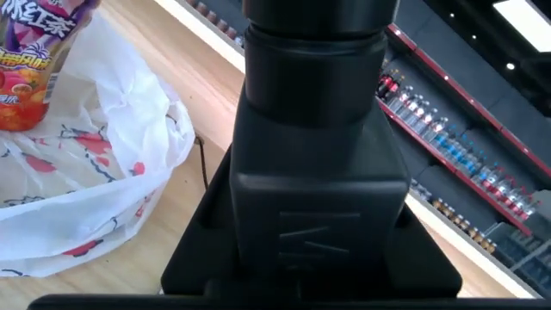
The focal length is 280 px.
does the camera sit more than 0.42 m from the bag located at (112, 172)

no

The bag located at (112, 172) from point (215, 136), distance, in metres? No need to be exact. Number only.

0.26

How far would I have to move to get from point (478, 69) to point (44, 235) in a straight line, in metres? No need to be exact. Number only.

2.62

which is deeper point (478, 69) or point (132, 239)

point (478, 69)

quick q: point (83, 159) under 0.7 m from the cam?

yes

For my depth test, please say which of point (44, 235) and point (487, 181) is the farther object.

point (487, 181)

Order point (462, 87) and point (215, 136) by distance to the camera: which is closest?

point (215, 136)

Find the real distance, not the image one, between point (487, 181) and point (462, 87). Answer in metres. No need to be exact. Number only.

0.76

